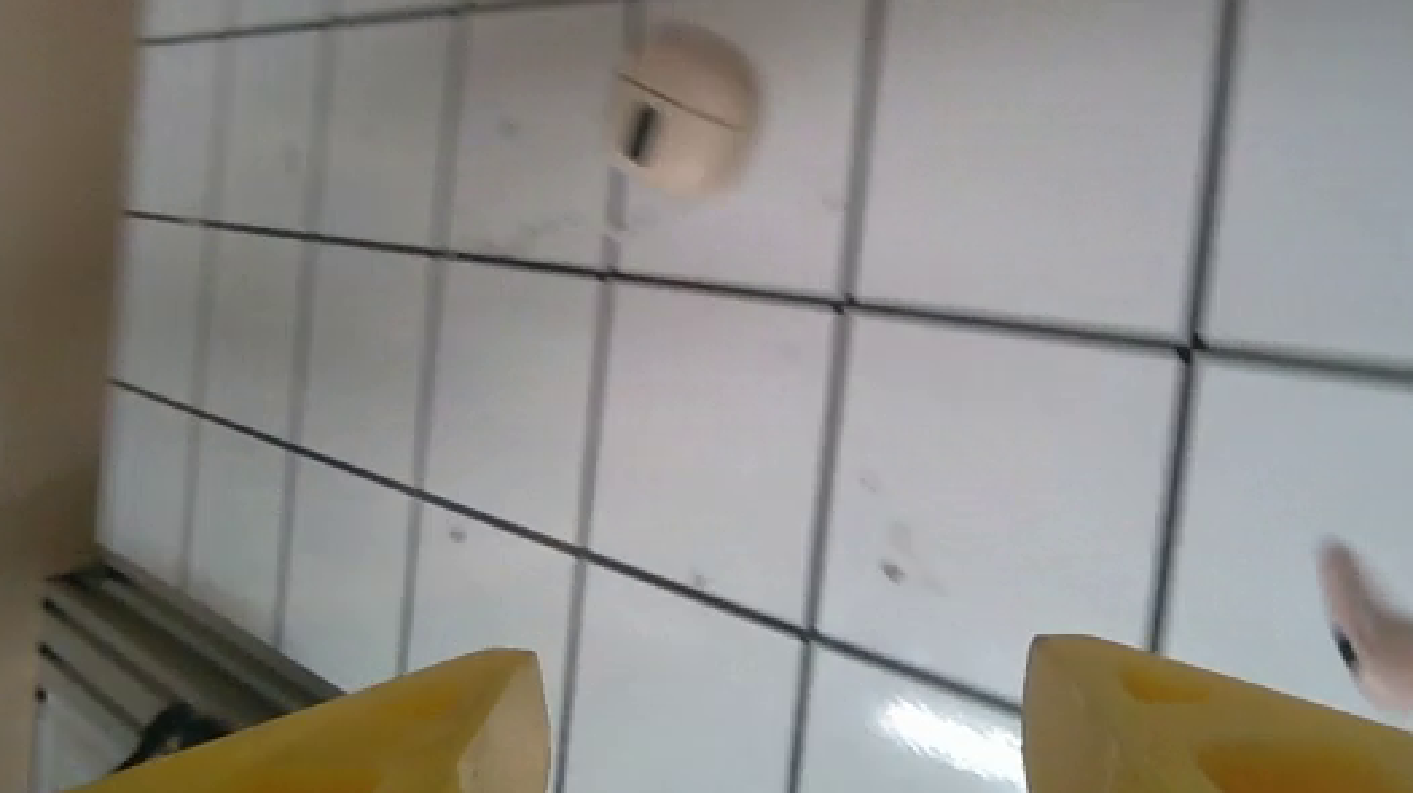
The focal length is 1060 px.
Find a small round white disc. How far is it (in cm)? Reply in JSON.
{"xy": [686, 108], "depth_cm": 32.7}
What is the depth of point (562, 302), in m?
0.39
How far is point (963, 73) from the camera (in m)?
0.29
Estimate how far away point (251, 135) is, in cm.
53.5
